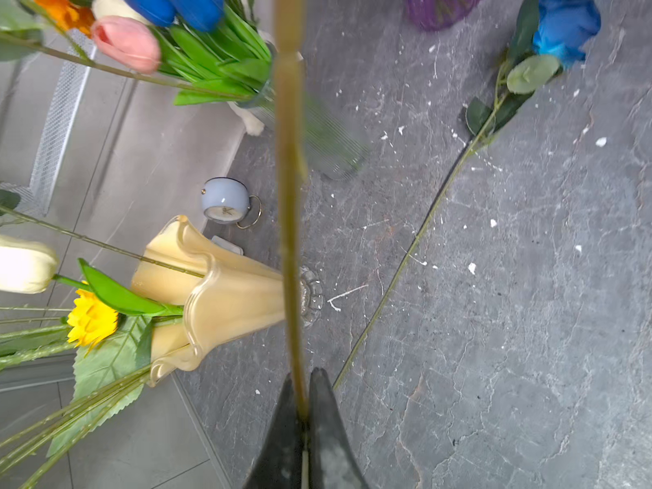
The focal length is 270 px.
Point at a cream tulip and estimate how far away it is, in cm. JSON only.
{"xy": [12, 263], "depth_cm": 18.3}
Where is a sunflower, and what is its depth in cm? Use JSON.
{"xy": [91, 318], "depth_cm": 24.8}
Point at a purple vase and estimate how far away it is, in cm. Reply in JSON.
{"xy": [428, 19], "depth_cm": 38.0}
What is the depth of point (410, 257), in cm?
35.2
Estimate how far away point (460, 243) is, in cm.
32.1
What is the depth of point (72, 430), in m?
0.224
